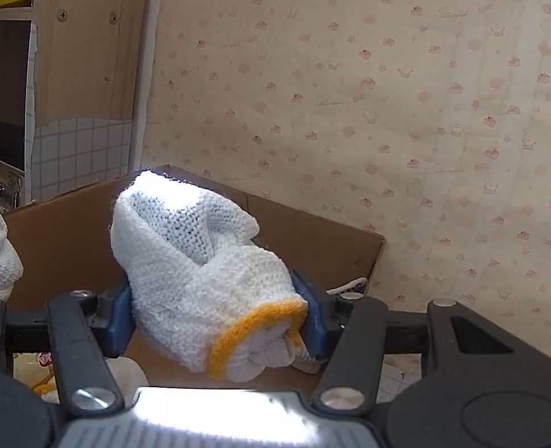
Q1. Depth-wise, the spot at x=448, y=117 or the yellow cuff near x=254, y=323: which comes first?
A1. yellow cuff near x=254, y=323

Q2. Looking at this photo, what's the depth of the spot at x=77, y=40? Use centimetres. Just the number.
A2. 33.4

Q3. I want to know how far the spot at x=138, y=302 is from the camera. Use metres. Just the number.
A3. 0.113

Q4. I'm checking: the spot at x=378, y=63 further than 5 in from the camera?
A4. yes

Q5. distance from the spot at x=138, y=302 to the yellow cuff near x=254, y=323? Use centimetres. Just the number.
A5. 3.4

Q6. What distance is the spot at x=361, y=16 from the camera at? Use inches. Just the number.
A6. 12.1

